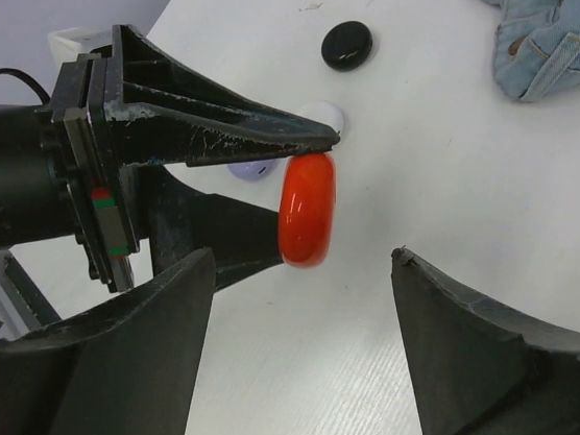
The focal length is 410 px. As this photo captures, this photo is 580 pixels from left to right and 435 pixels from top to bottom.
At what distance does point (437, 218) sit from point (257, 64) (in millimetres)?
269

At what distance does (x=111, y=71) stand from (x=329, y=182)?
85 mm

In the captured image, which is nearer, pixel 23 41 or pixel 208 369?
pixel 208 369

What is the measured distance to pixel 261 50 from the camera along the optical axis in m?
0.447

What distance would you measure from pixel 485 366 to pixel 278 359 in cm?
26.0

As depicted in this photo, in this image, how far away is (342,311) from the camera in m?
0.299

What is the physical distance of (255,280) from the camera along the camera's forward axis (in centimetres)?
34.7

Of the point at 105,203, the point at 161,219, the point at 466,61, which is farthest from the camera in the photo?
the point at 466,61

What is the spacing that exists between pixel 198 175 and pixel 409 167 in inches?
8.60

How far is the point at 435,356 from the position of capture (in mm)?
96

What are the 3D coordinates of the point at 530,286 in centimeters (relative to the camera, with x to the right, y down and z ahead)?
(14.9, 4.3, 24.5)

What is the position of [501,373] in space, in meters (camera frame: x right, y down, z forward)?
(0.034, 0.025, 0.063)

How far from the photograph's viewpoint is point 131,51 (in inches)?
7.10

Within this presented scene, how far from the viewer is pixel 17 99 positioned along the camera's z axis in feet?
1.816

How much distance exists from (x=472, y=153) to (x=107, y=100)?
9.90 inches

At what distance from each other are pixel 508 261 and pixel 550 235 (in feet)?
0.098

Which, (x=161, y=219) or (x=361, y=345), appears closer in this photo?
(x=161, y=219)

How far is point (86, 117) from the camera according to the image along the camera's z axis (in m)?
0.125

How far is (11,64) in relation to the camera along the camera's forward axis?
0.535 metres

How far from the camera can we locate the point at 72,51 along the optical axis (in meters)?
0.212

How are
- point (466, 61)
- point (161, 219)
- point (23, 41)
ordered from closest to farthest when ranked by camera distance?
point (161, 219)
point (466, 61)
point (23, 41)

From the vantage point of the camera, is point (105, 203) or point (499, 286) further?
point (499, 286)

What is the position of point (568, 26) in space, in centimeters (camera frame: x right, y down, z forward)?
(16.5, -11.3, 23.0)
